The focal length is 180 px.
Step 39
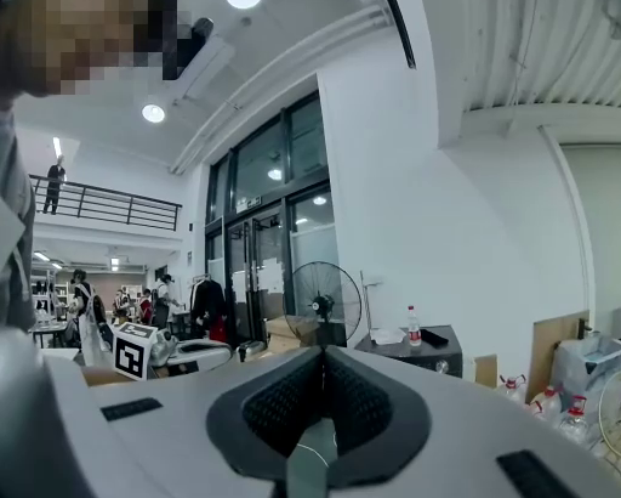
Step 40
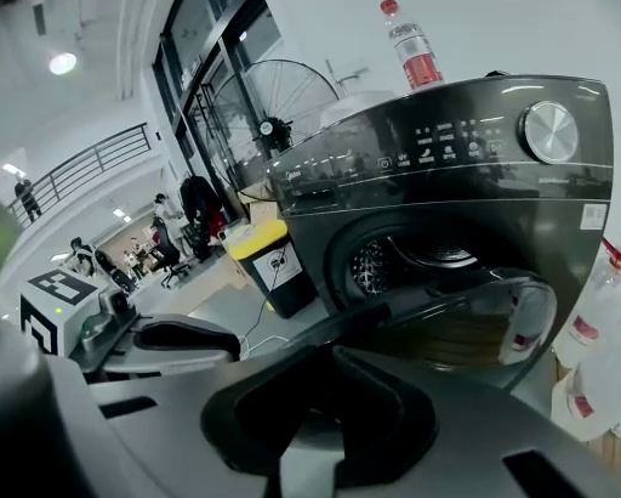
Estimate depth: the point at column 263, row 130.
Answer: approximately 0.87 m
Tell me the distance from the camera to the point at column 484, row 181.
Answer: approximately 0.15 m
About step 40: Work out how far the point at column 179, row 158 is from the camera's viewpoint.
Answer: approximately 3.28 m
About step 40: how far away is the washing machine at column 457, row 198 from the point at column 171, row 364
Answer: approximately 0.32 m
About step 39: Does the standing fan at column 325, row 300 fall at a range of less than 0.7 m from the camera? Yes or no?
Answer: no
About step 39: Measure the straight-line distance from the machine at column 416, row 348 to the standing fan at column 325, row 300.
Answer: approximately 0.93 m
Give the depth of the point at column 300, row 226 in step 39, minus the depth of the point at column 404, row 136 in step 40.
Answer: 2.49 m
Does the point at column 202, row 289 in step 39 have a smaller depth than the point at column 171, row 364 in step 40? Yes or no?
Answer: no
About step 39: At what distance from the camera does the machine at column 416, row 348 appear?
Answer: approximately 0.79 m
